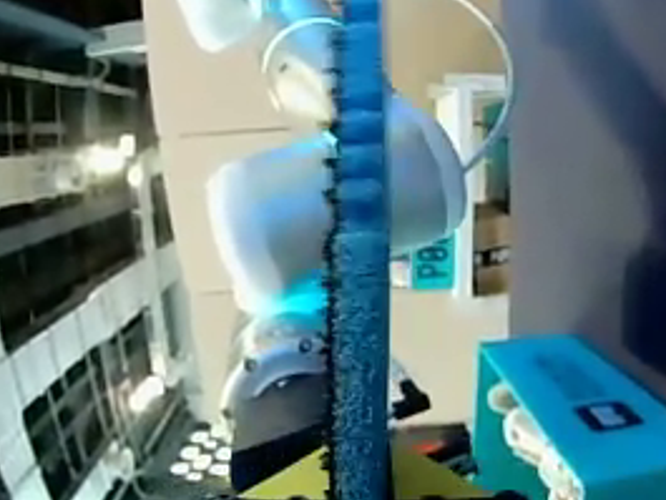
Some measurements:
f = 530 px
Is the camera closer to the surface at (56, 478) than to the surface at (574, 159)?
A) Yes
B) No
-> B) No
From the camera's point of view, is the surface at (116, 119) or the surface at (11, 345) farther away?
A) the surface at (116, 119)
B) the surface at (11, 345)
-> A) the surface at (116, 119)
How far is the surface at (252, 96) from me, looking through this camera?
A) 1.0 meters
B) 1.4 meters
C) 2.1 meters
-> C) 2.1 meters
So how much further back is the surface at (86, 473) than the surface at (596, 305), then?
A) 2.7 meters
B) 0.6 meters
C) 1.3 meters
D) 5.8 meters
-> D) 5.8 meters
